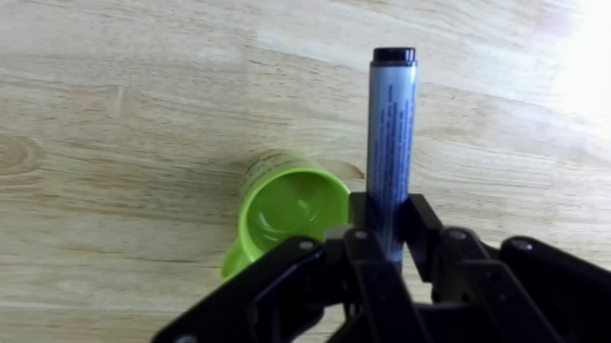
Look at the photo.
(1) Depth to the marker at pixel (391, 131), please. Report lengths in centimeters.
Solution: About 15.4cm.
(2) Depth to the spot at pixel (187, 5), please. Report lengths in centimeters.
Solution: About 31.9cm.
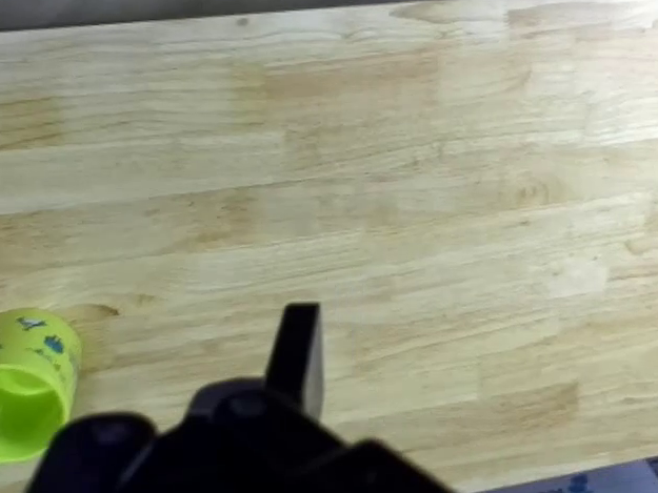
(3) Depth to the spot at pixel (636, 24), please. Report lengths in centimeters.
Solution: About 65.8cm.
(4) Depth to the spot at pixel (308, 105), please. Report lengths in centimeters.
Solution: About 63.8cm.
